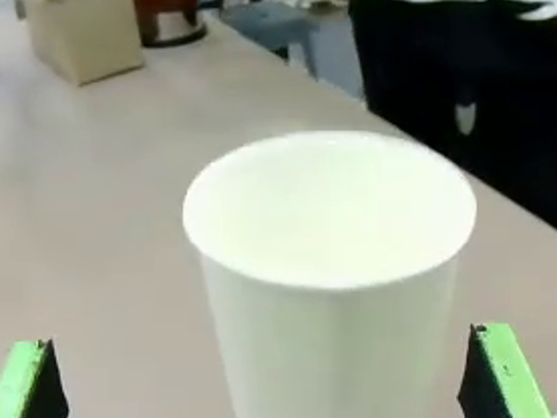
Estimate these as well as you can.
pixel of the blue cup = no blue cup in view
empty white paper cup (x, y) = x=330, y=330
